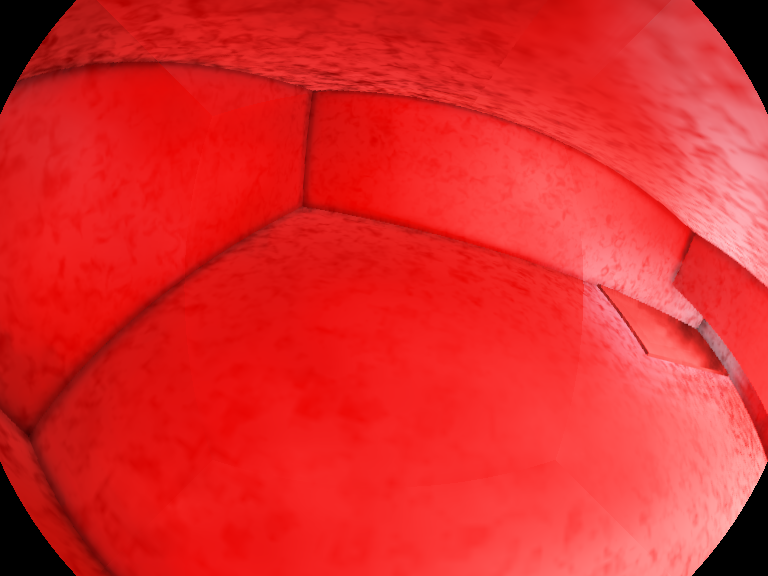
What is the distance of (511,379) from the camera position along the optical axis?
308 millimetres

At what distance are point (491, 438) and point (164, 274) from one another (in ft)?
1.771

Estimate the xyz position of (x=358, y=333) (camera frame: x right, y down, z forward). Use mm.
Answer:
(-35, 63, 345)

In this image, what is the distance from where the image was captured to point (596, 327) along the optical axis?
0.451 m

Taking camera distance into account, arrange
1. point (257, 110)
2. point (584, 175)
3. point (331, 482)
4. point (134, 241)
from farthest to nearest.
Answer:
point (584, 175)
point (257, 110)
point (134, 241)
point (331, 482)

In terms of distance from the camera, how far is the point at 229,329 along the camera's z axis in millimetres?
303

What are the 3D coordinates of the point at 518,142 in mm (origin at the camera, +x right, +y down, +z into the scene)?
(360, -389, 536)

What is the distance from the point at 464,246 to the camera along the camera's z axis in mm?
692

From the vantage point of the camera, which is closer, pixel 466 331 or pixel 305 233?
pixel 466 331

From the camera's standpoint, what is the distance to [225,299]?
0.351 m

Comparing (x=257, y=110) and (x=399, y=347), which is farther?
(x=257, y=110)

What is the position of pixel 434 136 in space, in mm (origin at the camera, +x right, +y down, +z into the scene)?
(135, -404, 586)

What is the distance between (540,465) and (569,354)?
0.796ft

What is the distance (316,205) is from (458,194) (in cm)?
43.7

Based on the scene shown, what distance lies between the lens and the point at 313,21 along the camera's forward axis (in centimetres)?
15.1

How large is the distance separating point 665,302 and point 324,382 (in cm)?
130.6

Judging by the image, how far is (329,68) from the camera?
34.1cm

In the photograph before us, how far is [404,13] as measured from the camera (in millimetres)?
131

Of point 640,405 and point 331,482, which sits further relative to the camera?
point 640,405

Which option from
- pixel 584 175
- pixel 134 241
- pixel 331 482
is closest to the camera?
pixel 331 482

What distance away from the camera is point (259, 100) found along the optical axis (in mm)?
399

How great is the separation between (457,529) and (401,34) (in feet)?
1.627

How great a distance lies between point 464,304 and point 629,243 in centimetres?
71.4
